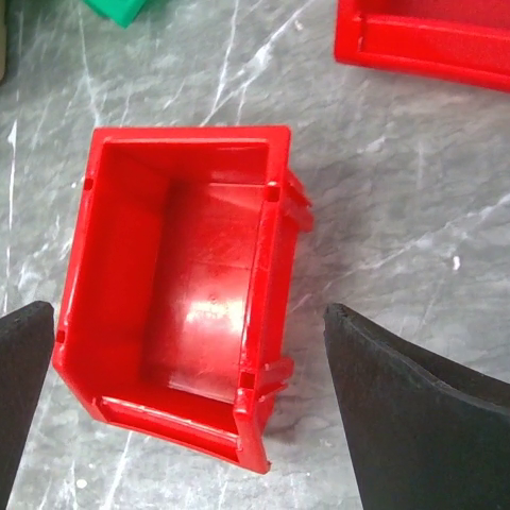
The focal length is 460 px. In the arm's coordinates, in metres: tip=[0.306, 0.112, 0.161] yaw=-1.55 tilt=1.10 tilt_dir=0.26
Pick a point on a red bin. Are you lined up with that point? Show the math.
Red bin: at (174, 371)
Where the gripper would land if lowered straight down: (260, 318)
Error right in the picture ≈ -0.089 m
Error up in the picture ≈ -0.032 m
Picture right, in the arm's axes = (cos(yaw), sin(yaw)) = (cos(-1.55), sin(-1.55)) = (0.021, -1.000)
Picture up, in the arm's axes = (-sin(yaw), cos(yaw)) = (1.000, 0.021)
Move = error right × picture right + error up × picture up = -0.089 × (0.021, -1.000) + (-0.032) × (1.000, 0.021) = (-0.034, 0.088) m
Target = tip + move = (0.306, 0.112) + (-0.034, 0.088) = (0.272, 0.200) m
Length of the move = √((-0.034)² + 0.088²) = 0.094 m
Lined up (within 0.02 m)? 0.094 ≥ 0.02, so no
